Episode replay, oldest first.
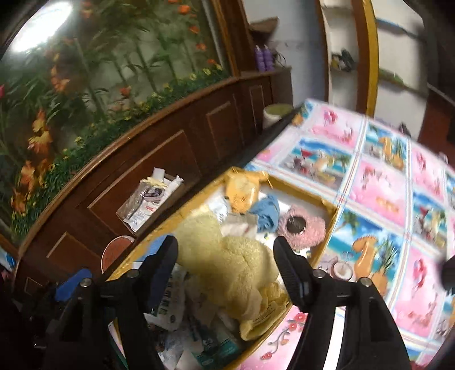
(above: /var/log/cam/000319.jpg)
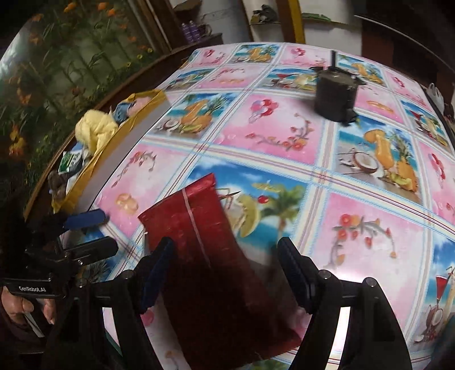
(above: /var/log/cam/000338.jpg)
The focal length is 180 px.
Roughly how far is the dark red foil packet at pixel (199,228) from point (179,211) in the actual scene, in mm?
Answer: 28 millimeters.
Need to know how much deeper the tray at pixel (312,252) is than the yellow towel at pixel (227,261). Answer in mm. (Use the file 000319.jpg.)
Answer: 52 millimeters.
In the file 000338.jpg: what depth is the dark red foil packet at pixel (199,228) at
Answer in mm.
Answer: 151 millimeters.
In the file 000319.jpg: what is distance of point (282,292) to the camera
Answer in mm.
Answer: 139 millimeters.
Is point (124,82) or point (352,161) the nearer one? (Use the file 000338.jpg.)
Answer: Point (352,161).
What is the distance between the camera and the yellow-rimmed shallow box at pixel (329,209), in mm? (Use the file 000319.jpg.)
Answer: 192 millimeters.
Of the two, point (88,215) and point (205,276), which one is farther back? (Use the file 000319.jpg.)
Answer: Point (88,215).
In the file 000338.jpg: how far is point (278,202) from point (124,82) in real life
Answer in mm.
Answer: 1246 millimeters.
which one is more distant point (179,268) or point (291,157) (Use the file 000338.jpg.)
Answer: Point (291,157).
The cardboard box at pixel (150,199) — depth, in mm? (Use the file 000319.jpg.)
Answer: 693 millimeters.
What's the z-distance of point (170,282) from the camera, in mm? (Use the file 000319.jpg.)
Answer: 162 millimeters.
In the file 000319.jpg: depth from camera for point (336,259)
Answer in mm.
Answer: 182 millimeters.
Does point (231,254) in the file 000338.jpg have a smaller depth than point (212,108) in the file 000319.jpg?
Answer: Yes.
